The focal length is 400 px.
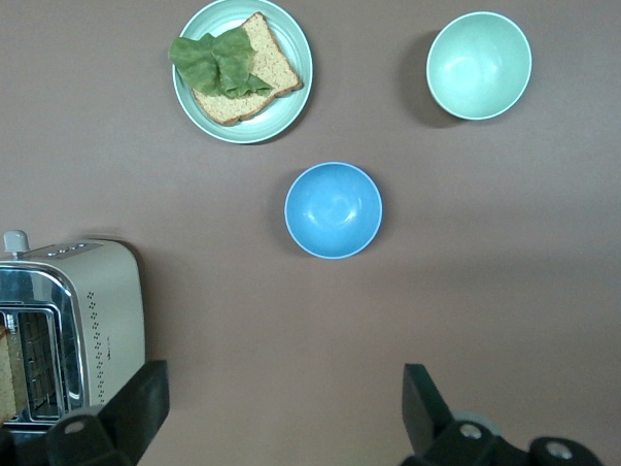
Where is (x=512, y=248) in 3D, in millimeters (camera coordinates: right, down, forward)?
(308, 24, 604)

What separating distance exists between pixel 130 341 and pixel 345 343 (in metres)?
0.327

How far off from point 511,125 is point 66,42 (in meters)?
0.669

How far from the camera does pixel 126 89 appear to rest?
59.7 centimetres

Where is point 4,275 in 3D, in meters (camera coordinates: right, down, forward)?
(-0.350, 0.049, 0.453)

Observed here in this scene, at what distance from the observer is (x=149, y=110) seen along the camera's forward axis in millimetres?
600

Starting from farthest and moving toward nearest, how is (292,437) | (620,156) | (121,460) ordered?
(292,437) → (620,156) → (121,460)

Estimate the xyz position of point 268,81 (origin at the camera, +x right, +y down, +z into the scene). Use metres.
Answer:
(-0.059, -0.213, 0.562)

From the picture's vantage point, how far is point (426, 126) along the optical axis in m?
0.586

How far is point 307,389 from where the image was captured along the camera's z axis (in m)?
0.653

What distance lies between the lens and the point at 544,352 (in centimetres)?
62.5

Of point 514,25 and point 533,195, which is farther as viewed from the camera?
point 533,195

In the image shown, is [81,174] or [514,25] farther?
[81,174]

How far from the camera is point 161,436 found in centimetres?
68.0

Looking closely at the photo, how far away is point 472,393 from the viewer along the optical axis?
64.0cm

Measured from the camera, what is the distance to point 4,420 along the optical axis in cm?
46.6

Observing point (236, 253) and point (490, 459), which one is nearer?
point (490, 459)

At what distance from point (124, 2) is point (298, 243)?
1.424 feet

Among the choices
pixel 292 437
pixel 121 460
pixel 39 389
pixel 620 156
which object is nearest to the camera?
pixel 121 460

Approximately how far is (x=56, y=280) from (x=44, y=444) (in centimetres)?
42.0

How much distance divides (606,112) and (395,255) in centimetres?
36.3

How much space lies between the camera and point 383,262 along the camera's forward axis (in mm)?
619

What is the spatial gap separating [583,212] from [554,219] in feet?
0.140
